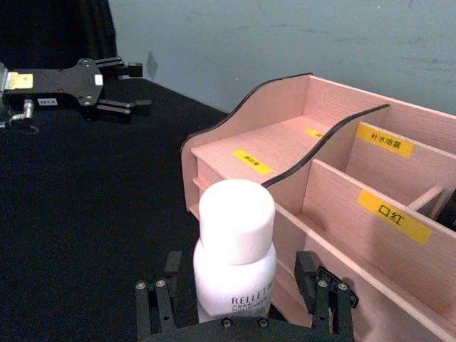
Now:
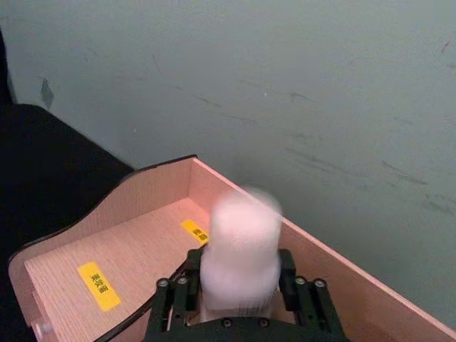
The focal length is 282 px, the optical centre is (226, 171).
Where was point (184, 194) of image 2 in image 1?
[299, 112]
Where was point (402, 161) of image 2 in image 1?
out of view
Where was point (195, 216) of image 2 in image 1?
[313, 126]
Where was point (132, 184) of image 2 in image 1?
[263, 92]
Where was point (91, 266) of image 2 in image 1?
[241, 152]
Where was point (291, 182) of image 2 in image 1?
[405, 92]
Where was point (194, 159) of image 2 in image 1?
[310, 76]
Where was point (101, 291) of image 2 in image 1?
[255, 164]
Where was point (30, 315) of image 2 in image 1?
[190, 201]
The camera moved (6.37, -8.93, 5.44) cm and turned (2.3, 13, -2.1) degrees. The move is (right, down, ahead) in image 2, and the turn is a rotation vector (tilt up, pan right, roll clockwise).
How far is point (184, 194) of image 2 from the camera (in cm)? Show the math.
In image 1: (299, 112)
Lens distortion: small
Corrected for the turn = (299, 112) rotated by (-2.3, -13, 2.1) degrees = (235, 127)
Disparity in y = 127 − 194 = -67 px
Pixels from centre = 127 − 171 = -44 px
Depth = (focal length × move down − pixels from centre × move ahead) ÷ disparity = (282 × (-8.93) − (-44) × 5.44) ÷ (-67) = (-2518.26 − (-239.36)) ÷ (-67) = -2278.9 ÷ (-67) = 34.0 cm
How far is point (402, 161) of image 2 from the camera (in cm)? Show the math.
In image 1: out of view, so can't triangulate
Estimated depth ≈ 25.2 cm
